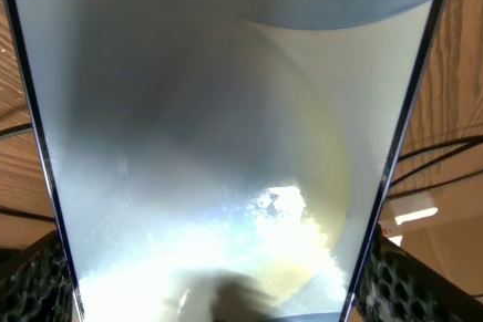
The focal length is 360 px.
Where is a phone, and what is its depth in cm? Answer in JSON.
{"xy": [223, 40], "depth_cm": 6.5}
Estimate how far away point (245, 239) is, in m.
0.086
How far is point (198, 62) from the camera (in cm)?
6.7
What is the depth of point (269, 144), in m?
0.074
